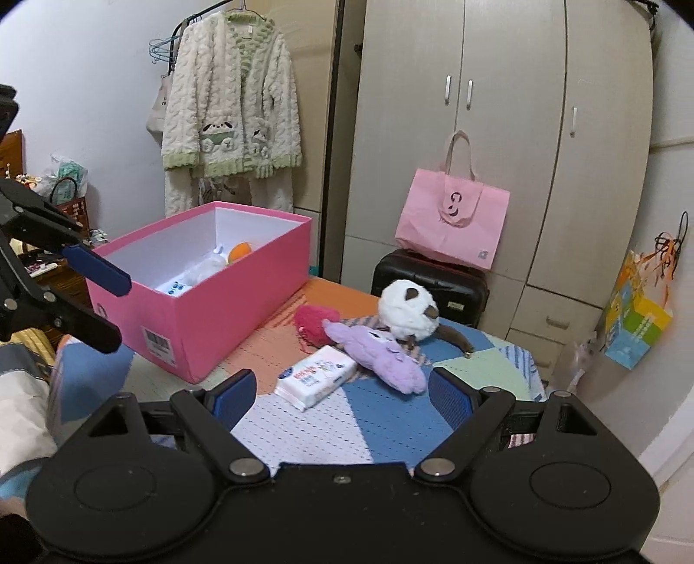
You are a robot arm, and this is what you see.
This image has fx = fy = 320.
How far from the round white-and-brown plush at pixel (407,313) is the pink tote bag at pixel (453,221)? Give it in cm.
Estimated: 64.4 centimeters.

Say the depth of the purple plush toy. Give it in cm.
Roughly 33.1 centimeters from the viewpoint.

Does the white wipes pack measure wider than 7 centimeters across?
No.

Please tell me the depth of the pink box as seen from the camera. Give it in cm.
Close to 37.9 centimeters.

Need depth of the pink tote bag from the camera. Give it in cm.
92.2 centimeters.

